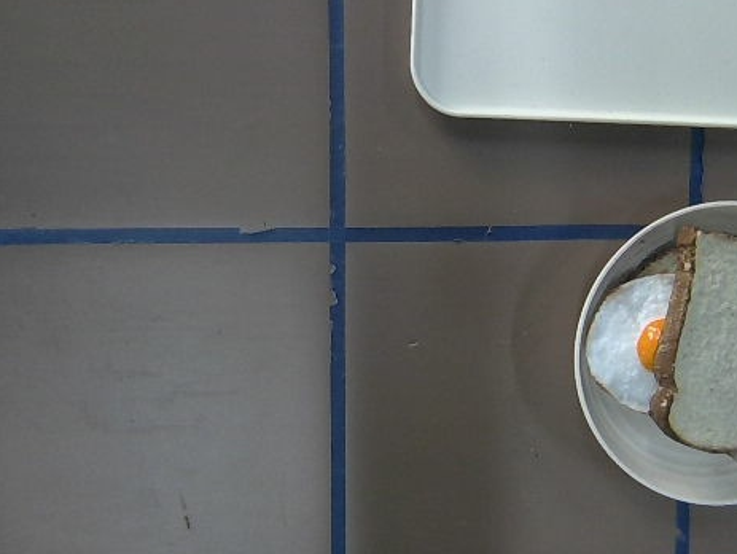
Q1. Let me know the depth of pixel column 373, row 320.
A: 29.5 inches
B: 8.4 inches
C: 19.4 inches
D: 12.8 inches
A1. C

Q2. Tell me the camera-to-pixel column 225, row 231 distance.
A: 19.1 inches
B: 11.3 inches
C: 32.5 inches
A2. A

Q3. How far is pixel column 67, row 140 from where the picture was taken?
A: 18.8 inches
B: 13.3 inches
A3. A

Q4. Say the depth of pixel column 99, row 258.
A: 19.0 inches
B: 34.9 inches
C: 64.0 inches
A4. A

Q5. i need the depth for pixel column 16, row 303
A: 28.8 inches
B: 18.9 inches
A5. B

